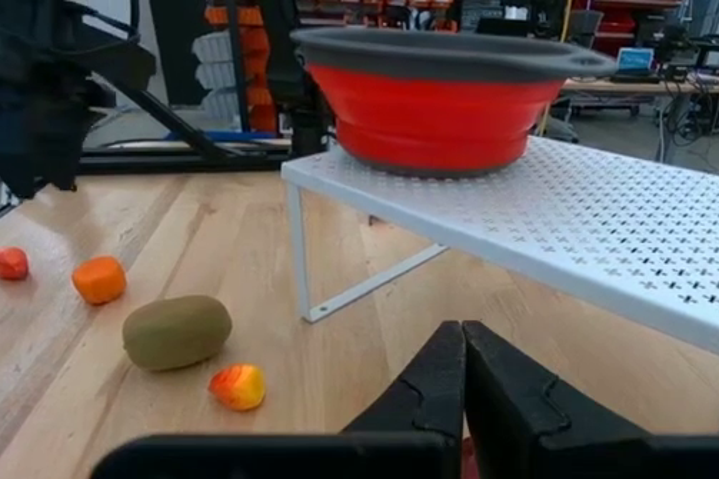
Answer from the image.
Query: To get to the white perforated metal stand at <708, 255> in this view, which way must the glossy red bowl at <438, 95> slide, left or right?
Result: right
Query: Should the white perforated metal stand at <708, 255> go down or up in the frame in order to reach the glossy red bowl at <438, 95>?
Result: up
